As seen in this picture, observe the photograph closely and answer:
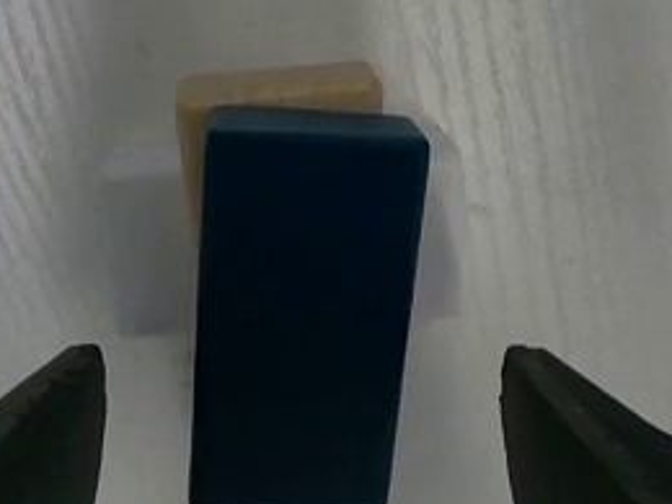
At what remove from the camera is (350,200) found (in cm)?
13.3

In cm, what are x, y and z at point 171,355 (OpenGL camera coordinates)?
(-3.0, -1.9, -18.6)

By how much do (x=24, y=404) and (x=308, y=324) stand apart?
0.133ft

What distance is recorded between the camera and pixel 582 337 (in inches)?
7.57

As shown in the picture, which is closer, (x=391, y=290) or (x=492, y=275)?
(x=391, y=290)

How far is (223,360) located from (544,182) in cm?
7.1

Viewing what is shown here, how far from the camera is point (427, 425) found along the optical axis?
0.20 m

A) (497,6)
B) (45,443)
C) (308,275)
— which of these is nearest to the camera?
(45,443)

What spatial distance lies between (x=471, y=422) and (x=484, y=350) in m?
0.02

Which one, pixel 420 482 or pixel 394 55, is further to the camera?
pixel 420 482

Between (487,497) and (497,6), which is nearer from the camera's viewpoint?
(497,6)

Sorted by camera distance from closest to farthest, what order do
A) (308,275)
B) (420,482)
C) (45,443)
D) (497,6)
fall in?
(45,443) < (308,275) < (497,6) < (420,482)

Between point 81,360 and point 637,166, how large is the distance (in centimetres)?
10.2

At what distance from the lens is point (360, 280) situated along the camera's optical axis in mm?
138

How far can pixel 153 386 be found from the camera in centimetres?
18.8

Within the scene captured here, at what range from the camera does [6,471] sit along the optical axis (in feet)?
0.33

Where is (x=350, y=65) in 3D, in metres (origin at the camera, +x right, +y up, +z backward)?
(0.002, 0.031, -0.169)

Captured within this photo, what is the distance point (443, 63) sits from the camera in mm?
171

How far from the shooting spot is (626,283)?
0.620 feet

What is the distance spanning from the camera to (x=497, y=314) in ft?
0.62

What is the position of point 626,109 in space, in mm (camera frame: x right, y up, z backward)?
(50, 25, -176)

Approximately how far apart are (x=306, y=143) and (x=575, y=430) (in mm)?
49

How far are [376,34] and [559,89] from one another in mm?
33
